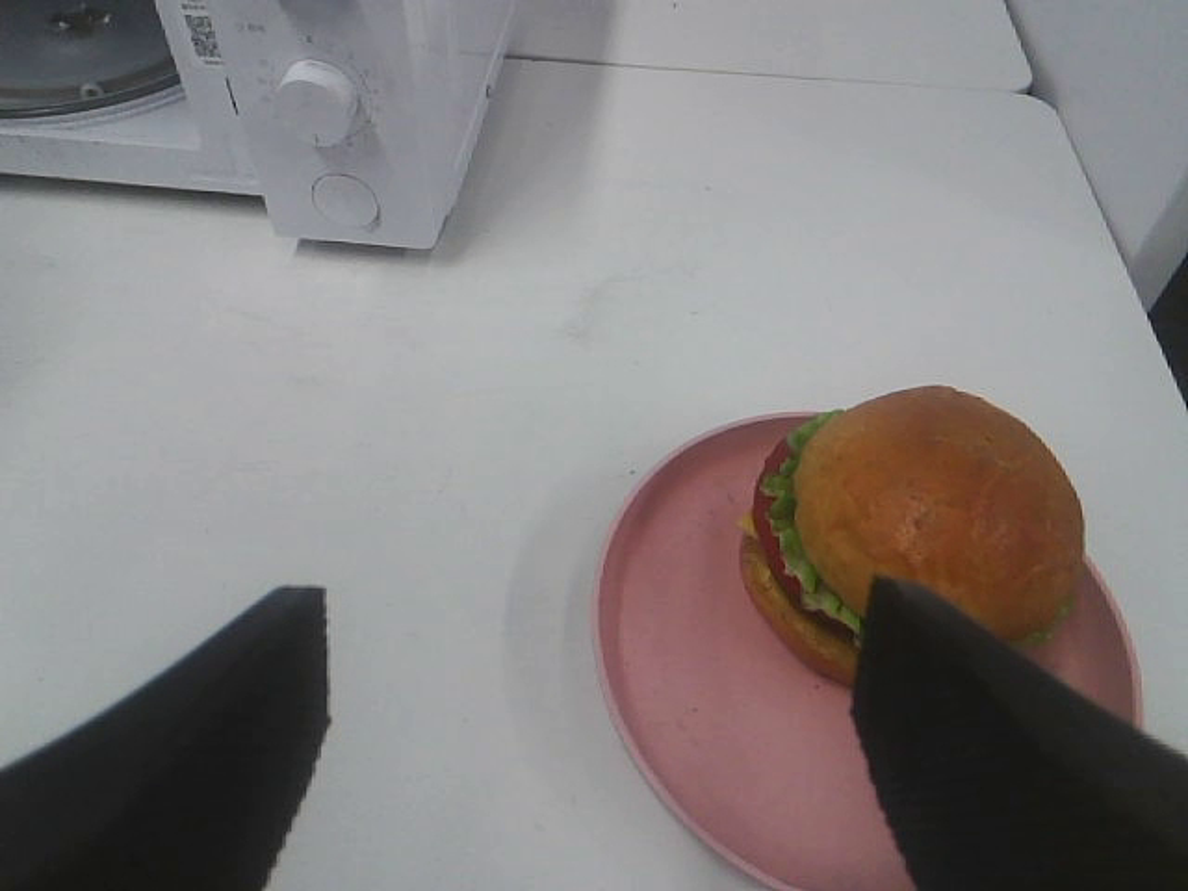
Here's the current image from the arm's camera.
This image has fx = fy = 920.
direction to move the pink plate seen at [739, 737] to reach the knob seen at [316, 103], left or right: left
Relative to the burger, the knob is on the left in the image.
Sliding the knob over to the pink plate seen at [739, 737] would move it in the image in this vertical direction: down.
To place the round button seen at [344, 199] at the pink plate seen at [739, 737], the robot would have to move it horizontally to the right in the image.
